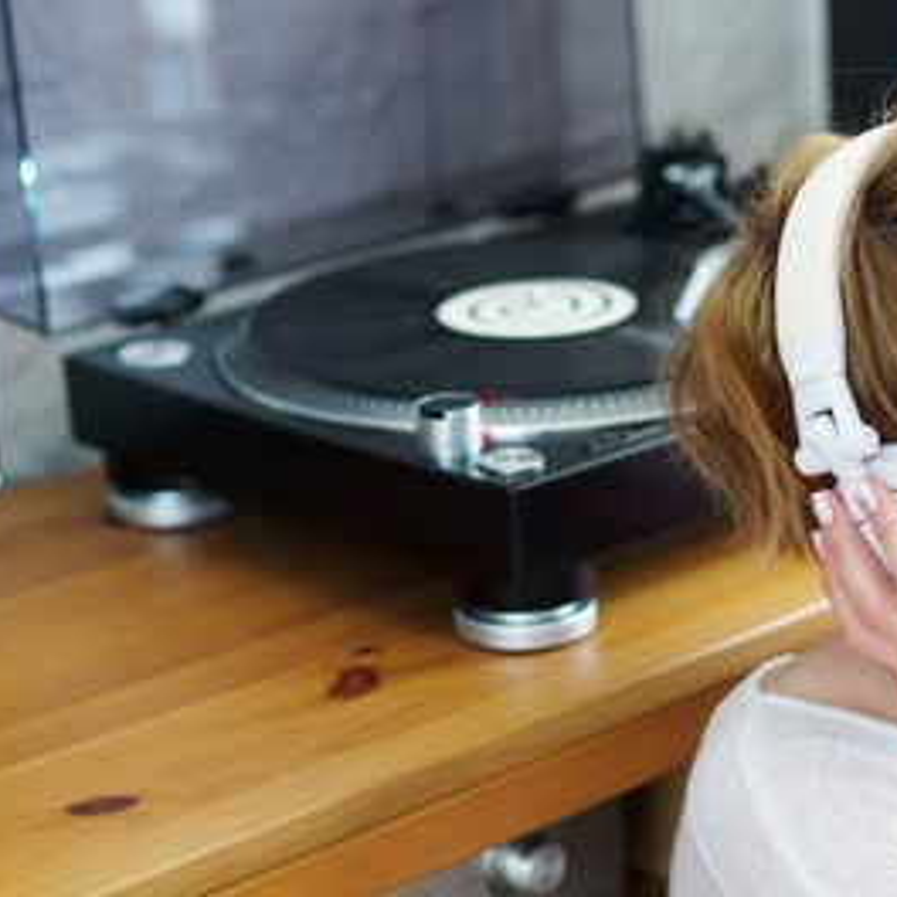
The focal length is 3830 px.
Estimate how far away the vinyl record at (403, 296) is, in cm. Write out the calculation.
Endpoints: (247, 340), (683, 285)
Physical size ≈ 20.6 cm
Size in pixels = √((683 - 247)² + (340 - 285)²) = 439 px
Depth = focal length × physical size / size in pixels = 3830 × 20.6 / 439 = 179.7 cm
